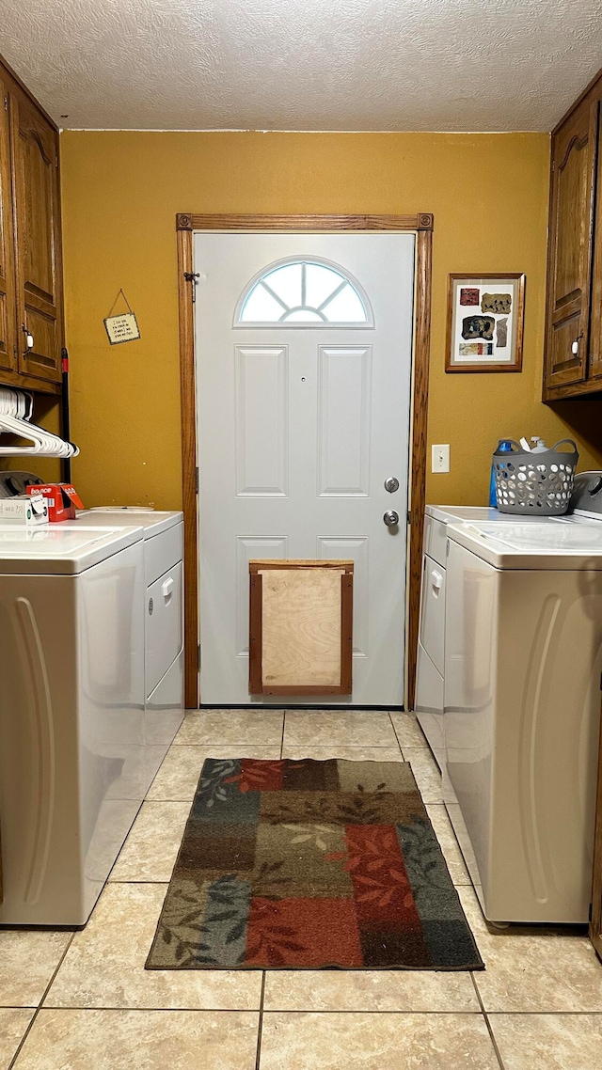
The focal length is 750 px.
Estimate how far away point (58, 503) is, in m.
2.56
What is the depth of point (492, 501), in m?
3.05
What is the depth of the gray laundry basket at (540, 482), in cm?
270.5
